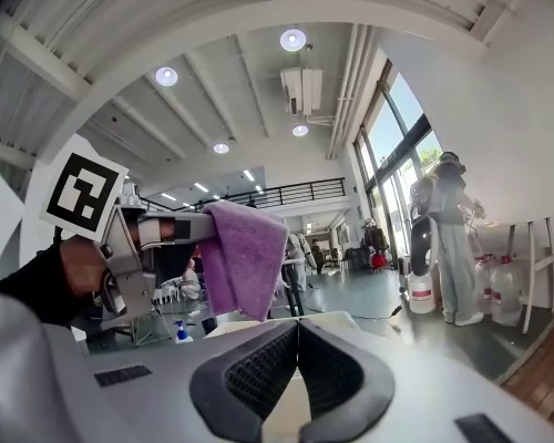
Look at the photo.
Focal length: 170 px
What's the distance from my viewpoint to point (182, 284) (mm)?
3800 mm
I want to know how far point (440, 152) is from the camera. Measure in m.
1.815 m
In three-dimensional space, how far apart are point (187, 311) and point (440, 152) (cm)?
519.3 cm
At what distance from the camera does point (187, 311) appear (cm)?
280.2 cm
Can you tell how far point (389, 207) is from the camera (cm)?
371.8 cm
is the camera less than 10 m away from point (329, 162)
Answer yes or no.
yes
